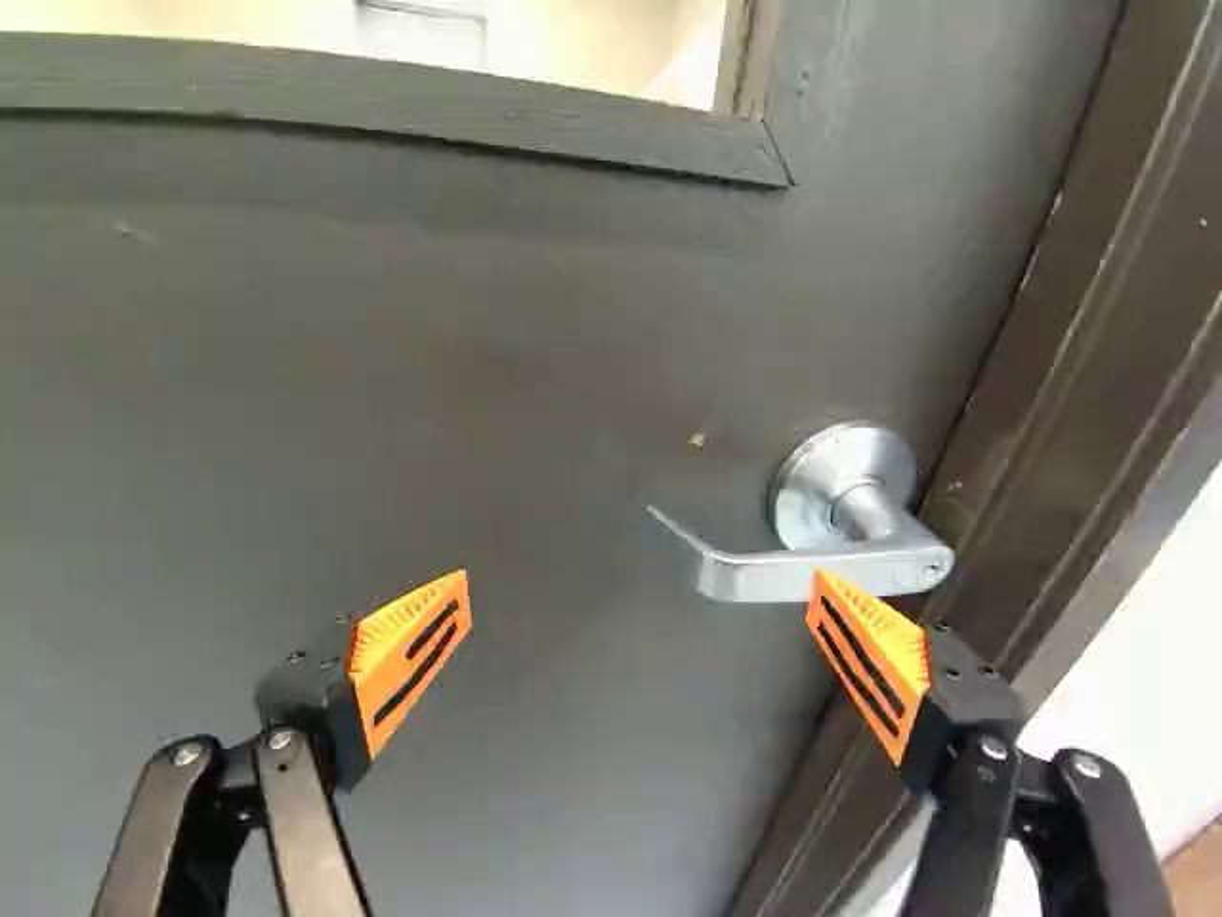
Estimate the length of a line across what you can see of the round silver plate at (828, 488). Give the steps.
Actual size ≈ 8.4 cm
Edge pixels: (771, 522), (904, 443)
Size in the image = √((904 − 771)² + (522 − 443)²) = 155 px
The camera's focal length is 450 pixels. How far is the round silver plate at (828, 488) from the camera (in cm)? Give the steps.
Depth = focal length × actual size / size in the image = 450 × 8.4 / 155 = 24.4 cm
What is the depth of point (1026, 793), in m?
0.10
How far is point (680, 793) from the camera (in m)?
0.38
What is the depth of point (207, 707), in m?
0.25
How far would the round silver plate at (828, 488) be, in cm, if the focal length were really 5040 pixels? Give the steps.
Depth = focal length × actual size / size in the image = 5040 × 8.4 / 155 = 273.1 cm
